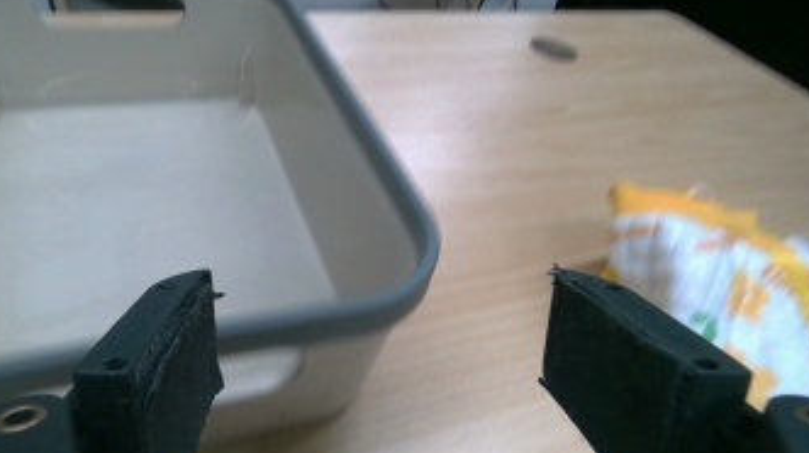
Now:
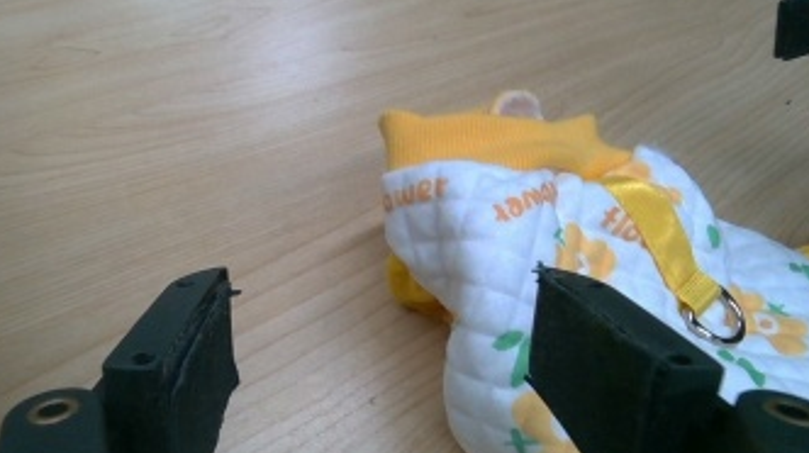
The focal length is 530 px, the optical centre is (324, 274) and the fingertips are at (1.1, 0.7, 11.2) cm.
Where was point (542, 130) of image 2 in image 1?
[721, 213]
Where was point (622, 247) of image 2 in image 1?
[776, 289]
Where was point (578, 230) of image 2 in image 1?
[746, 272]
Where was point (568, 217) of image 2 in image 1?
[741, 262]
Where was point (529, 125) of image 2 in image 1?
[712, 208]
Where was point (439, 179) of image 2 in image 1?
[658, 220]
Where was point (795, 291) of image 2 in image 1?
out of view
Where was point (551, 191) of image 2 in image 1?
[730, 244]
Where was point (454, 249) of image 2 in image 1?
[662, 267]
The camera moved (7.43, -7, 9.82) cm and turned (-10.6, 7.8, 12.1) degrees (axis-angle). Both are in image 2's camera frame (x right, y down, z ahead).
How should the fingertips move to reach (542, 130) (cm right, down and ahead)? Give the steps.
Match in image 1: (721, 213)
Lens distortion: small
Without the rotation = (721, 213) rotated by (10.6, -7.8, -12.1) degrees = (605, 47)
Shift in y = 47 − 130 = -83 px
Pixels from centre = 47 − 274 = -227 px
Depth = (focal length × move down − pixels from centre × move ahead) / shift = (530 × (-7) − (-227) × 9.82) / (-83) = (-3710 − (-2229.14)) / (-83) = -1480.86 / (-83) = 17.8 cm
Right of the camera = (x − centre x) × depth / focal length = (542 − 324) × 17.8 / 530 = 7.3 cm
Down from the camera = (y − centre y) × depth / focal length = (130 − 274) × 17.8 / 530 = -4.8 cm
From the fingertips = (right, down, depth) − fingertips = (7.3, -4.8, 17.8) − (1.1, 0.7, 11.2) = (6.2, -5.5, 6.6) cm
If I closed now, would that point be between the fingertips? no
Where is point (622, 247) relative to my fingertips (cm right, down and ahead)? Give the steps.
Match in image 1: (776, 289)
Lens distortion: small
Without the rotation = (776, 289) rotated by (10.6, -7.8, -12.1) degrees = (658, 112)
Shift in y = 112 − 247 = -135 px
Pixels from centre = 112 − 274 = -162 px
Depth = (focal length × move down − pixels from centre × move ahead) / shift = (530 × (-7) − (-162) × 9.82) / (-135) = (-3710 − (-1590.84)) / (-135) = -2119.16 / (-135) = 15.7 cm
Right of the camera = (x − centre x) × depth / focal length = (622 − 324) × 15.7 / 530 = 8.8 cm
Down from the camera = (y − centre y) × depth / focal length = (247 − 274) × 15.7 / 530 = -0.8 cm
From the fingertips = (right, down, depth) − fingertips = (8.8, -0.8, 15.7) − (1.1, 0.7, 11.2) = (7.7, -1.5, 4.5) cm
If I closed now, would that point be between the fingertips? no
